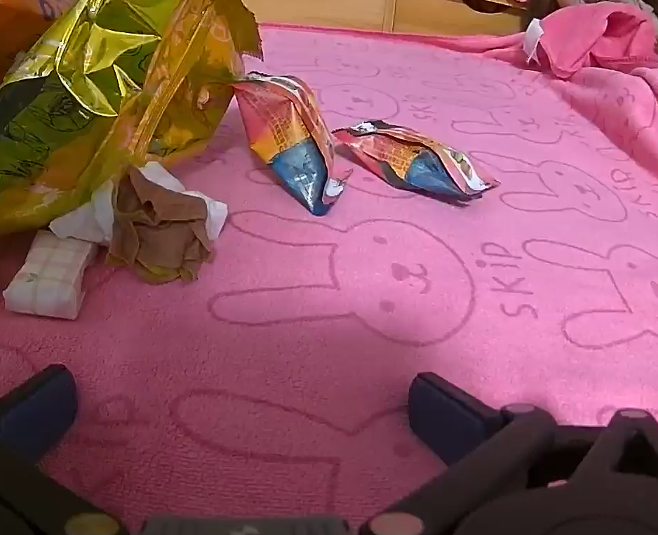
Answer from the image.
Given point column 595, row 463 and point column 209, row 131, return the one closer to the camera.
A) point column 209, row 131
B) point column 595, row 463
B)
What's the camera's distance to point column 642, row 185?
A) 67 inches
B) 13 inches
C) 39 inches
D) 22 inches
B)
Tell me the distance between the camera and point column 511, row 169.
A) 25 inches
B) 12 inches
C) 50 inches
D) 6 inches
B)
Measure the straight-line distance from point column 243, row 471 to point column 595, row 463. Round it.
4 inches
